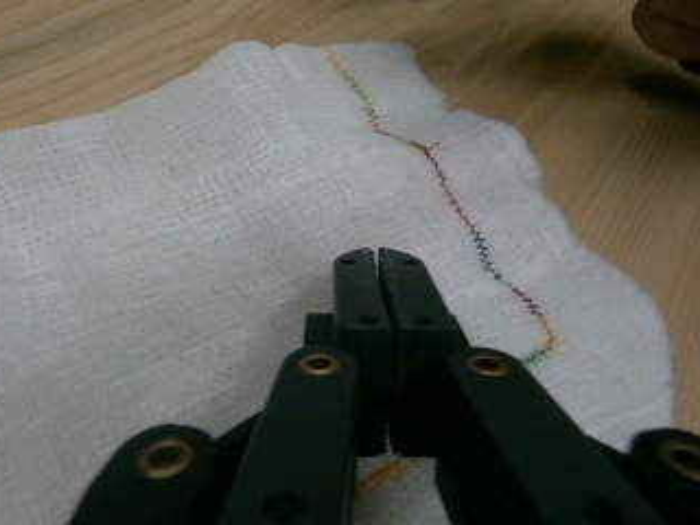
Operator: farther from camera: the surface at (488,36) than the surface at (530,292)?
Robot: yes
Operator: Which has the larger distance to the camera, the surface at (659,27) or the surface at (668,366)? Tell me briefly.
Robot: the surface at (659,27)
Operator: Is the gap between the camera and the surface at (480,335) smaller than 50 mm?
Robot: no
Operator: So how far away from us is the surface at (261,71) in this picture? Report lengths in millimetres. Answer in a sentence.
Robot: It's 145 mm away.
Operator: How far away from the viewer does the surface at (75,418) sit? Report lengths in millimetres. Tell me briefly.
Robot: Roughly 89 mm from the viewpoint.
